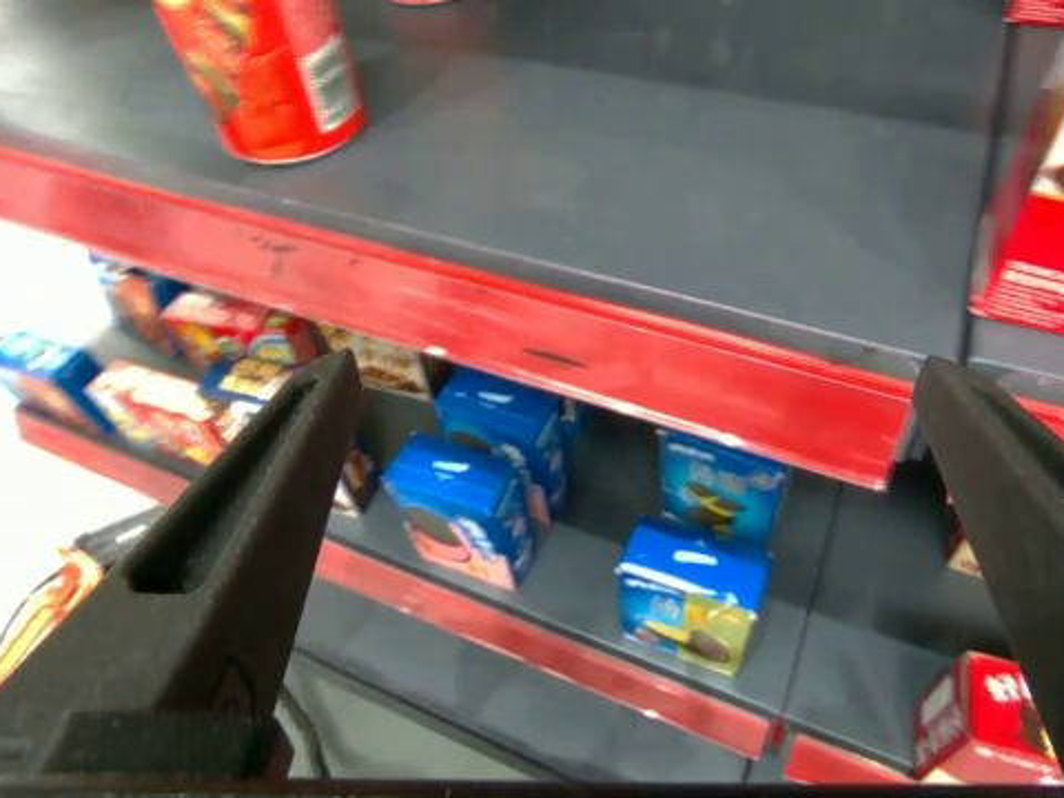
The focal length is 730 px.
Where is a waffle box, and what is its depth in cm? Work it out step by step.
Position in the image: (453, 486)
Endpoints: (386, 484), (531, 532)
Size in pixels = sqrt((531 - 386)^2 + (532 - 484)^2) = 153 px
True size ≈ 12.6 cm
Depth = focal length * true size / size in pixels = 730 * 12.6 / 153 = 60.1 cm
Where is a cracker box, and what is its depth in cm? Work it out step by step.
Position in the image: (690, 577)
Endpoints: (616, 571), (756, 614)
Size in pixels = sqrt((756 - 616)^2 + (614 - 571)^2) = 146 px
True size ≈ 9.9 cm
Depth = focal length * true size / size in pixels = 730 * 9.9 / 146 = 49.5 cm
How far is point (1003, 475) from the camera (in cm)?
9.6
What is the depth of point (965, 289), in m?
0.250
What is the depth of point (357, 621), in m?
0.938
